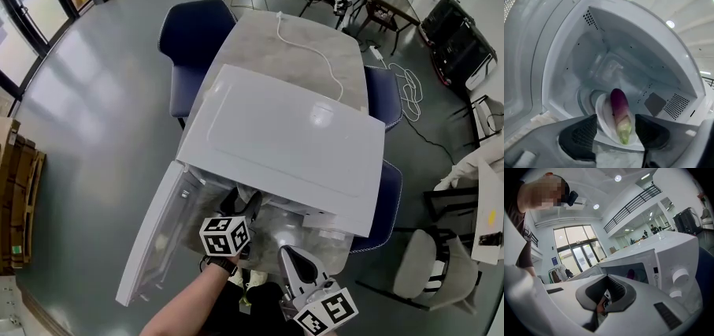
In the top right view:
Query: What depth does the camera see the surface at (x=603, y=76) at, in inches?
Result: 13.2 in
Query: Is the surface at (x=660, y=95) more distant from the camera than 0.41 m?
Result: no
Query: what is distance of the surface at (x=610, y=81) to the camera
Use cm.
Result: 33.9 cm
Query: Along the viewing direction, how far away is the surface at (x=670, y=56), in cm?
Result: 6.5 cm
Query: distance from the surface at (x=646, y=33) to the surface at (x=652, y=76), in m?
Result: 0.243 m
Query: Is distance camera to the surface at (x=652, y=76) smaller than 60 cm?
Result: yes
